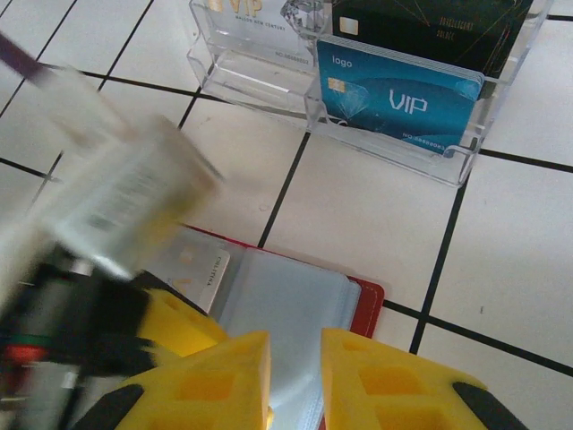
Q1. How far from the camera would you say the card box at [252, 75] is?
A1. 26.2 cm.

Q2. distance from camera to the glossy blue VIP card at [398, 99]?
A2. 18.7 cm.

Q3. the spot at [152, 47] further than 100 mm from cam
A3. Yes.

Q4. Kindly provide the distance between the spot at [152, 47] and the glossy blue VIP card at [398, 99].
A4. 22.9 cm.

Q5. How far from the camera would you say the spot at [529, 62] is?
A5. 20.9 cm.

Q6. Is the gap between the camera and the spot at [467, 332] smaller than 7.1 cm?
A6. No.

